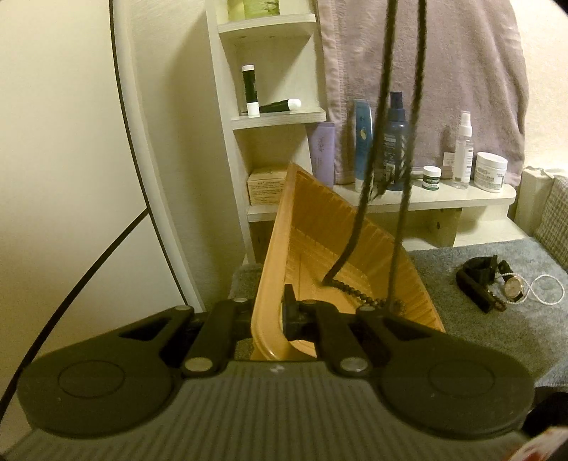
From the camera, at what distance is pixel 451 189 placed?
1.227ft

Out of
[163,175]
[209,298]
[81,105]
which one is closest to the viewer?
[81,105]

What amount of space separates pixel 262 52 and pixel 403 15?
234mm

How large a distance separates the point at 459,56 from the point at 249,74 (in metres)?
0.352

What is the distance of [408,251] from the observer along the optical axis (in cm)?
39.2

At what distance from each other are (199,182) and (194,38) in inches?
9.96

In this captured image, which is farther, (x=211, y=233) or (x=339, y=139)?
(x=211, y=233)

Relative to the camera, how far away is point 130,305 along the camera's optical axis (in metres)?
0.335

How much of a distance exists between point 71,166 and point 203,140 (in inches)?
8.81

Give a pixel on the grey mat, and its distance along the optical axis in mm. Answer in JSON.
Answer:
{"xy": [477, 328], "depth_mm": 240}

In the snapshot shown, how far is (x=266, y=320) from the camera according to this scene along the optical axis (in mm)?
105

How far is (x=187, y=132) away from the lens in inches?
15.82

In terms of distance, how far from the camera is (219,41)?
25.4cm

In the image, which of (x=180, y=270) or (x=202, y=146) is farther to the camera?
(x=180, y=270)

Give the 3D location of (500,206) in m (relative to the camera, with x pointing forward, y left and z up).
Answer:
(0.438, -0.494, 0.038)

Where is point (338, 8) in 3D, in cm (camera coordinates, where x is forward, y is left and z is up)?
(28.2, -8.6, 31.6)

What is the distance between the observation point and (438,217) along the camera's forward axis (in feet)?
1.366

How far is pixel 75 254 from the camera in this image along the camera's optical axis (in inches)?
9.35
